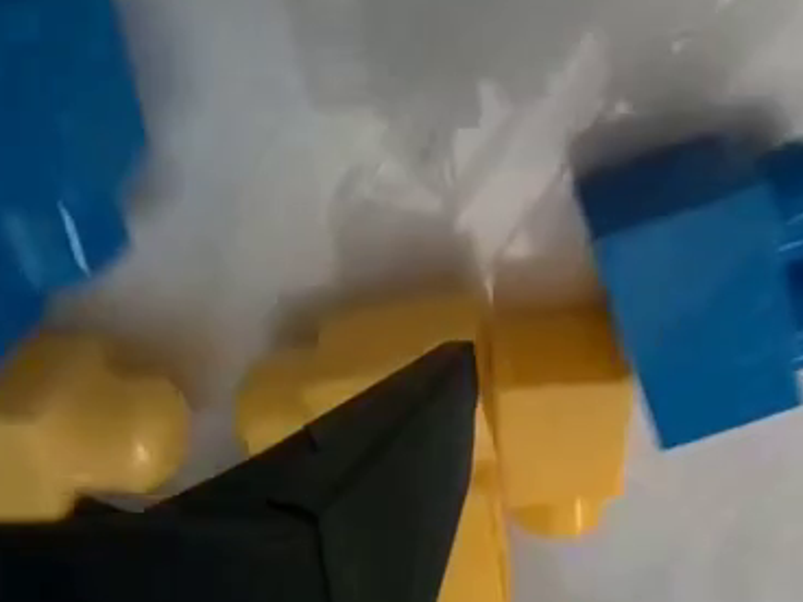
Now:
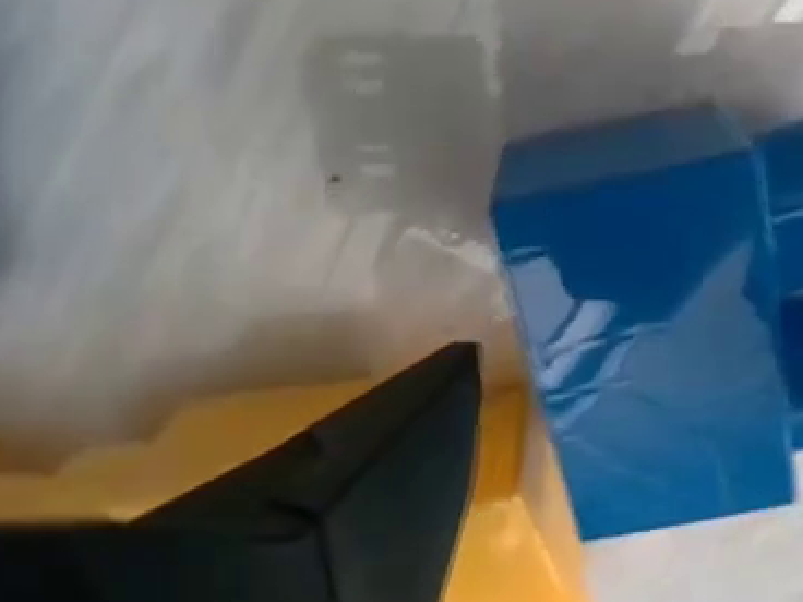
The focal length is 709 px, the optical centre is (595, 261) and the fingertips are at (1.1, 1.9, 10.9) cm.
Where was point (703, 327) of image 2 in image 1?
[732, 306]
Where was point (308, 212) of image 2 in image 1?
[418, 171]
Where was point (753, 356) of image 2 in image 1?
[765, 317]
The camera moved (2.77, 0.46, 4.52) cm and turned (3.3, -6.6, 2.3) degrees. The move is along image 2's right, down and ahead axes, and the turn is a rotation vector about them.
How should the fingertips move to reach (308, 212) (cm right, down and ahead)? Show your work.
Match in image 1: (418, 171)
Lens distortion: small
Without the rotation = (418, 171) rotated by (-3.3, 6.6, -2.3) degrees = (501, 219)
Shift in x = 501 − 308 = 193 px
Pixels from centre = 501 − 595 = -94 px
Depth = (focal length × move right − pixels from centre × move ahead) ÷ shift = (709 × 2.77 − (-94) × 4.52) ÷ 193 = (1963.93 − (-424.88)) ÷ 193 = 2388.81 ÷ 193 = 12.4 cm
Right of the camera = (x − centre x) × depth ÷ focal length = (308 − 595) × 12.4 ÷ 709 = -5.0 cm
Down from the camera = (y − centre y) × depth ÷ focal length = (212 − 261) × 12.4 ÷ 709 = -0.9 cm
From the fingertips = (right, down, depth) − fingertips = (-5.0, -0.9, 12.4) − (1.1, 1.9, 10.9) = (-6.1, -2.8, 1.5) cm
Between the fingers? no
